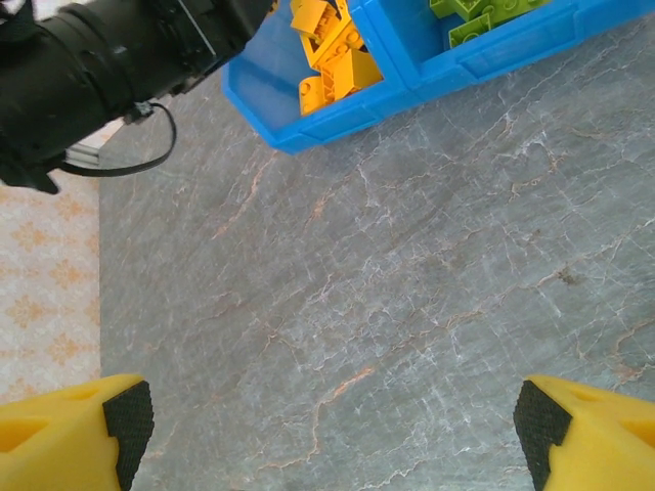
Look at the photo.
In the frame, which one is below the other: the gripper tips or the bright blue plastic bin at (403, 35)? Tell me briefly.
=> In the frame, the gripper tips are below the bright blue plastic bin at (403, 35).
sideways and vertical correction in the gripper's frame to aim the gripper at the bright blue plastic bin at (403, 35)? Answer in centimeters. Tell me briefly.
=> You'd move 5.0cm right and 8.1cm up.
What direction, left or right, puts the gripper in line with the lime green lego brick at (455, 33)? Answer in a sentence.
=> To grasp the lime green lego brick at (455, 33), the jaws have to slide right.
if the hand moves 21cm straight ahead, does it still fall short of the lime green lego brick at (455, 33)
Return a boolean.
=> True
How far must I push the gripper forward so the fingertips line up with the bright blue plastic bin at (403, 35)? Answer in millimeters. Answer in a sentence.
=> For the fingertips to be even with the bright blue plastic bin at (403, 35), the arm must advance 244mm.
